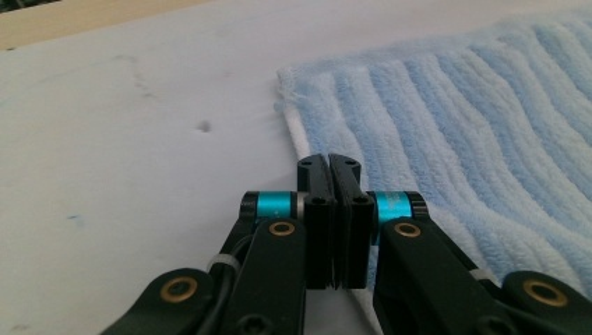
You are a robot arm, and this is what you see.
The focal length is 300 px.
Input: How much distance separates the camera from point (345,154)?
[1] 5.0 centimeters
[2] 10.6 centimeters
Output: 2
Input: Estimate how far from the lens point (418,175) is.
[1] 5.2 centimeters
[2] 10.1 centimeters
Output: 2
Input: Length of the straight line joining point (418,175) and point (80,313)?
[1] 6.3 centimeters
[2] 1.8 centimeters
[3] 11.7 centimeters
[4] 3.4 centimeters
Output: 3
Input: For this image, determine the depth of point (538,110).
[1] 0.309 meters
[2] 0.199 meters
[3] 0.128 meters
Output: 3
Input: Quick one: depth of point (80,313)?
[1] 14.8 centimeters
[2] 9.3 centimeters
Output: 2
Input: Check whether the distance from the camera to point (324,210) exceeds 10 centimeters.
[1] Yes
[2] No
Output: 2
